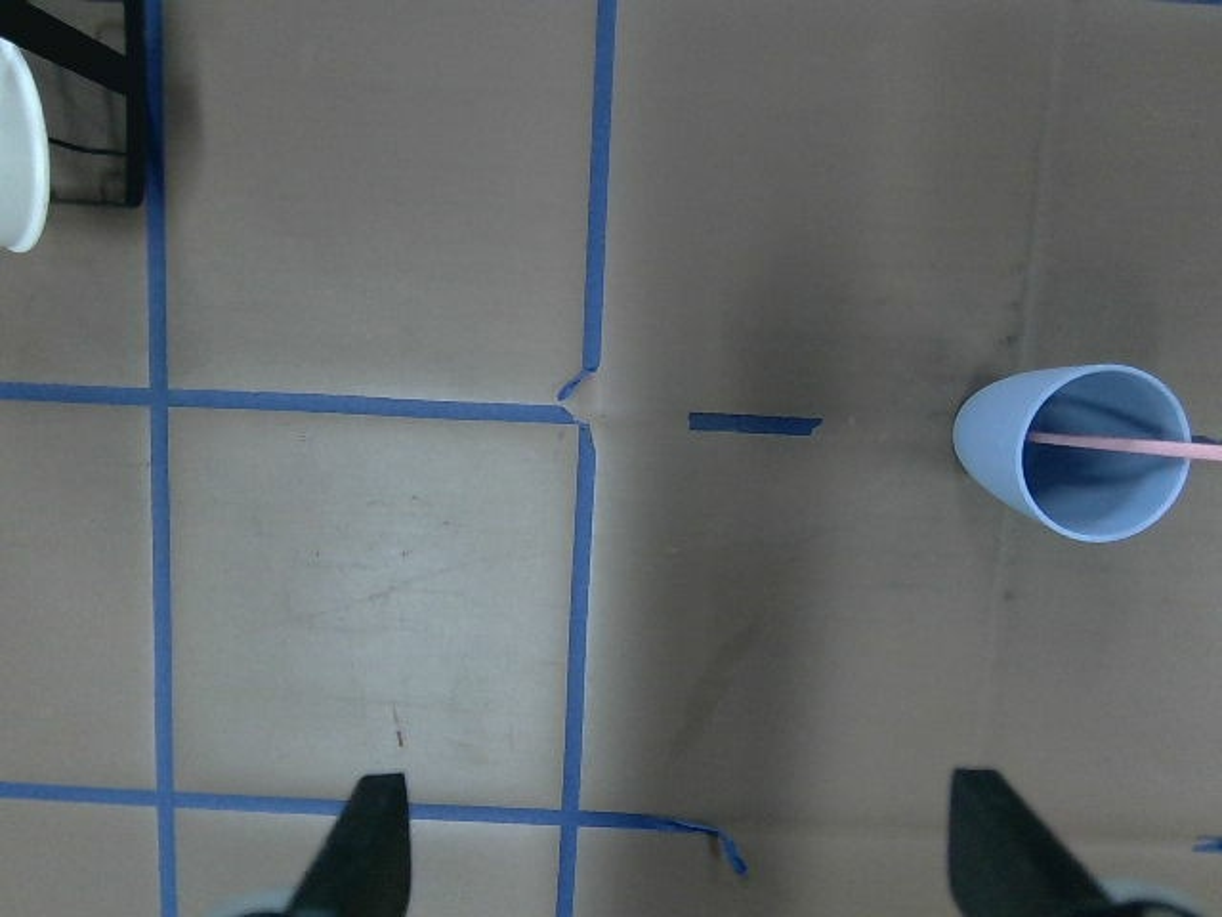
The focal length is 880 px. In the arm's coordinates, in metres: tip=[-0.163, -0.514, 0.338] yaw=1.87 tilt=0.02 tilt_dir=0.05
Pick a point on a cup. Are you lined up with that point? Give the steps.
Cup: pixel (995, 442)
Where the gripper would land: (641, 486)
Error right in the image ≈ 0.169 m
Error up in the image ≈ 0.032 m
Image right, in the arm's axes = (cos(yaw), sin(yaw)) = (cos(1.87), sin(1.87)) = (-0.295, 0.956)
Image up, in the arm's axes = (-sin(yaw), cos(yaw)) = (-0.956, -0.295)
Move = error right × image right + error up × image up = 0.169 × (-0.295, 0.956) + 0.032 × (-0.956, -0.295) = (-0.080, 0.152) m
Target = tip + move = (-0.163, -0.514) + (-0.080, 0.152) = (-0.243, -0.362) m
Distance to move = √((-0.080)² + 0.152²) = 0.172 m
Lined up (within 0.02 m)? 0.172 ≥ 0.02, so no
